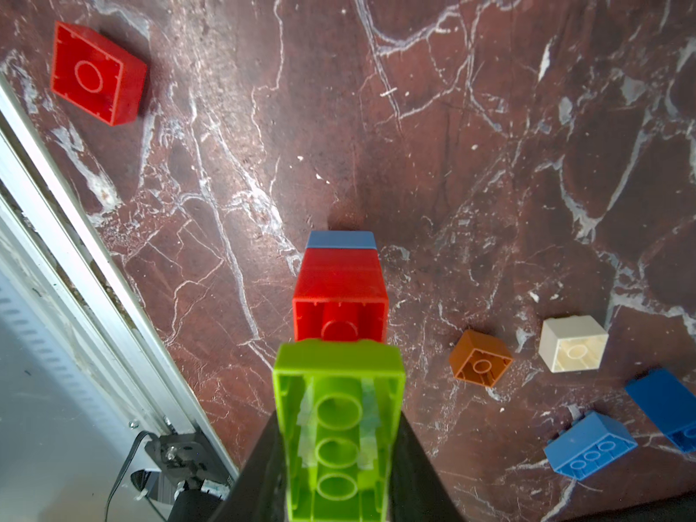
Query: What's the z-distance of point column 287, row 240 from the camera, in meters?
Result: 0.206 meters
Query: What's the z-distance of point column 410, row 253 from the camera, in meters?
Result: 0.208 meters
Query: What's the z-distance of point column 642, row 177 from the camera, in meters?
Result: 0.181 meters
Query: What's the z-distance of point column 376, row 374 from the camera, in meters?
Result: 0.071 meters
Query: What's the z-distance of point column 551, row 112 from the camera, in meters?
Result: 0.165 meters
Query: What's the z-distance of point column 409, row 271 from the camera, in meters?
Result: 0.215 meters
